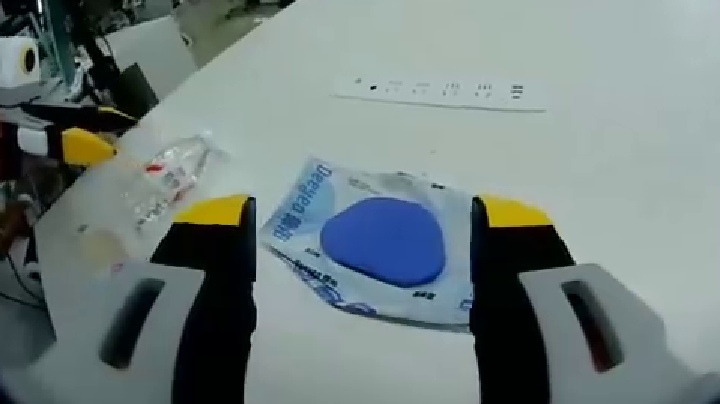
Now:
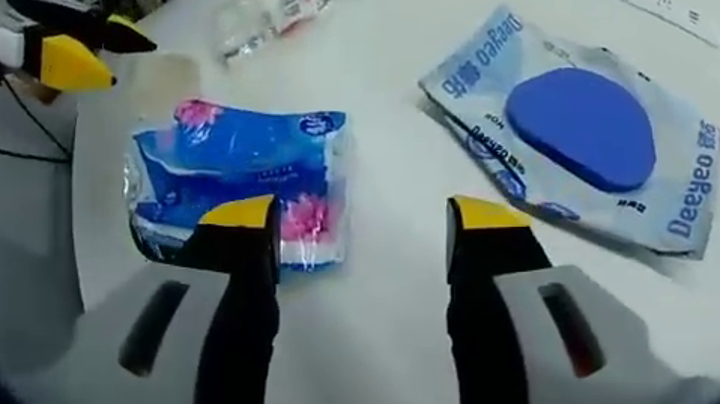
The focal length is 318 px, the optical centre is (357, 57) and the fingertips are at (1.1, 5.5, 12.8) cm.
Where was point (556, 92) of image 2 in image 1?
[360, 220]
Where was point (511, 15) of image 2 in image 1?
[321, 165]
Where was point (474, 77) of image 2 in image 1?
[295, 223]
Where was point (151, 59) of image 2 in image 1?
[86, 236]
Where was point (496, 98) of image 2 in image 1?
[313, 235]
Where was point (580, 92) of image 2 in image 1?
[380, 215]
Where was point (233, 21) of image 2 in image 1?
[135, 198]
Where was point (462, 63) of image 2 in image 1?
[283, 216]
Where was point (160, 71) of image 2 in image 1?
[96, 244]
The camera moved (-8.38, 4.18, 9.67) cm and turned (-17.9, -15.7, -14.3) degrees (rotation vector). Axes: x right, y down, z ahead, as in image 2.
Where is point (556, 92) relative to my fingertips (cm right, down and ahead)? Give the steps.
In image 1: (360, 220)
Lens distortion: too large to triangulate
Depth ≈ 17.7 cm
Right of the camera ≈ 13.0 cm
Down from the camera ≈ 2.3 cm
From the fingertips = (right, down, depth) - fingertips = (13.0, 2.3, 17.7) - (1.1, 5.5, 12.8) = (11.9, -3.2, 4.9) cm
Between the fingers? no
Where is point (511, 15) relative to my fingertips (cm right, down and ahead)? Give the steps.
In image 1: (321, 165)
Lens distortion: too large to triangulate
Depth ≈ 22.8 cm
Right of the camera ≈ 12.2 cm
Down from the camera ≈ -3.3 cm
From the fingertips = (right, down, depth) - fingertips = (12.2, -3.3, 22.8) - (1.1, 5.5, 12.8) = (11.1, -8.8, 10.0) cm
Between the fingers? no
